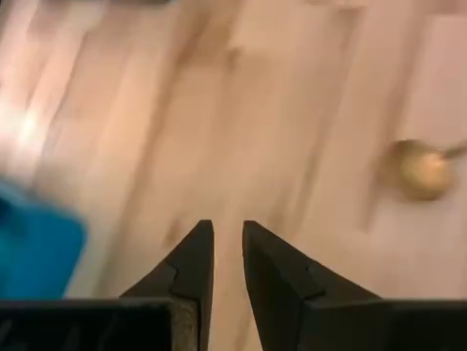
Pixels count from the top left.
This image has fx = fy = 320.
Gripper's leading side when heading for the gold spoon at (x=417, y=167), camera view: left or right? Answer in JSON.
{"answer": "right"}
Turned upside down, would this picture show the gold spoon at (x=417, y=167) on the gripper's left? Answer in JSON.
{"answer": "yes"}
